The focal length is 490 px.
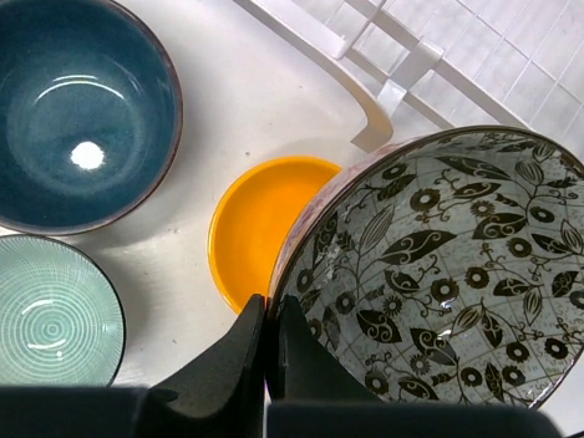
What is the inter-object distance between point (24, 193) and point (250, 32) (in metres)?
0.19

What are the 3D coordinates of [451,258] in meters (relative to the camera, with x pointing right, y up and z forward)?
(0.062, -0.015, 0.188)

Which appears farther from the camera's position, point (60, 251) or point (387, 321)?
point (60, 251)

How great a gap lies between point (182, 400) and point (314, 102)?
0.32m

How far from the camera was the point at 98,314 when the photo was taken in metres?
0.32

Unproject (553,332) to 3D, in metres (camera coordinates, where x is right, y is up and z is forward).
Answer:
(0.094, -0.041, 0.171)

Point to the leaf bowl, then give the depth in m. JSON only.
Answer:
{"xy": [460, 269], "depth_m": 0.189}

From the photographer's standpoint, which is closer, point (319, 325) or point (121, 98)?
point (319, 325)

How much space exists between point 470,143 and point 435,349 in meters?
0.09

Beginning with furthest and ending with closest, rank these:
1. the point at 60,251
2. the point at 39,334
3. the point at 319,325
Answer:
the point at 39,334 → the point at 60,251 → the point at 319,325

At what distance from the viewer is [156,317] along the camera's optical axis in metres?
0.34

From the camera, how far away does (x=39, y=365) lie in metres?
0.32

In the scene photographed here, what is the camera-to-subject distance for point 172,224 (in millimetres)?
343

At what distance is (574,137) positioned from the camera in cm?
40.5

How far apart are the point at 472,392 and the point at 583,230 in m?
0.07

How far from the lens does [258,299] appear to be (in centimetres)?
14.0

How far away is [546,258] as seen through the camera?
0.558 ft

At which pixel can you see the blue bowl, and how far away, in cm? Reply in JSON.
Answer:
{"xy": [50, 107], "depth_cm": 32.7}

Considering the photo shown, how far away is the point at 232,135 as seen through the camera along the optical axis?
356 mm
